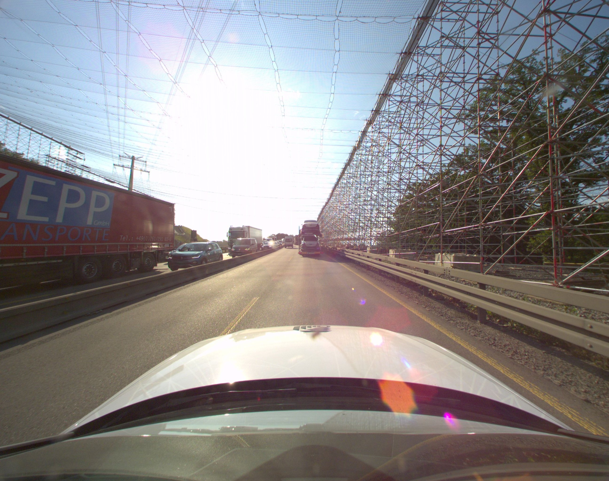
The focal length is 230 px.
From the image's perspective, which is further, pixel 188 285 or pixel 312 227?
pixel 312 227

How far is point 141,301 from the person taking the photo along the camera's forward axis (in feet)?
20.0

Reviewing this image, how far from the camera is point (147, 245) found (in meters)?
12.0

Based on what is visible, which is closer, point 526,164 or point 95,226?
point 526,164

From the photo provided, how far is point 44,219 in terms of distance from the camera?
7233 millimetres

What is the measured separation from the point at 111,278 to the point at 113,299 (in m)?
5.73

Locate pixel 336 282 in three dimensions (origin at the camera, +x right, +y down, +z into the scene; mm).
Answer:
(1030, 1571, 8436)

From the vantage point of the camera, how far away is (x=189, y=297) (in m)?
6.22

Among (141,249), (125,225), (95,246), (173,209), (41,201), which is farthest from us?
(173,209)

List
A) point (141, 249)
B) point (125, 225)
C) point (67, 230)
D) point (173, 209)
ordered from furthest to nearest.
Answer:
1. point (173, 209)
2. point (141, 249)
3. point (125, 225)
4. point (67, 230)

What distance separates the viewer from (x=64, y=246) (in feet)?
25.7

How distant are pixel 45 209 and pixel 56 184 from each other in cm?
93

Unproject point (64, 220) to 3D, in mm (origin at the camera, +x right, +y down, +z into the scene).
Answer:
(-8431, -650, 7878)

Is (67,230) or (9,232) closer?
(9,232)

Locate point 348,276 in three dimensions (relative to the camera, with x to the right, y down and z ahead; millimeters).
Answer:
(1702, 1575, 9758)

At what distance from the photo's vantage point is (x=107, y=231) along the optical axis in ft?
31.6

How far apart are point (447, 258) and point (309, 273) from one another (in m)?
7.70

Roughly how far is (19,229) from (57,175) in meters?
2.09

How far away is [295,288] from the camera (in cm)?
744

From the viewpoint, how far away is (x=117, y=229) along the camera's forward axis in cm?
1009

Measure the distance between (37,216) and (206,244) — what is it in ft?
23.1

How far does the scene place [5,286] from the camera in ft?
20.5

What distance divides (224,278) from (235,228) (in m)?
23.6
